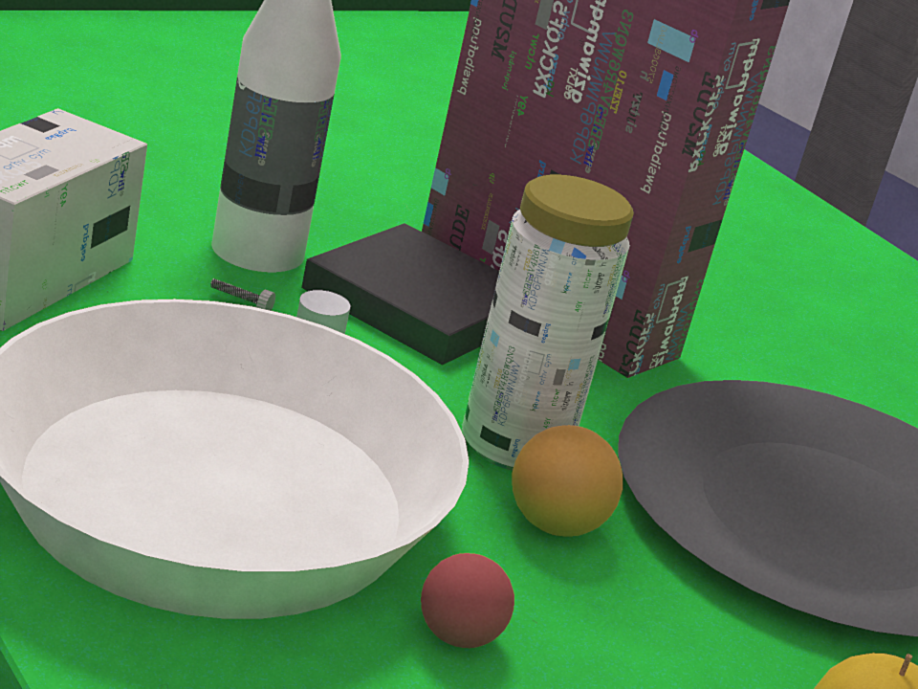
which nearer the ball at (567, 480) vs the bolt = ball
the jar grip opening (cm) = 6.1
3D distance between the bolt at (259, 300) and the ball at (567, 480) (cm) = 25.9
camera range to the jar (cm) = 87.4
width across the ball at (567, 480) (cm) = 5.5
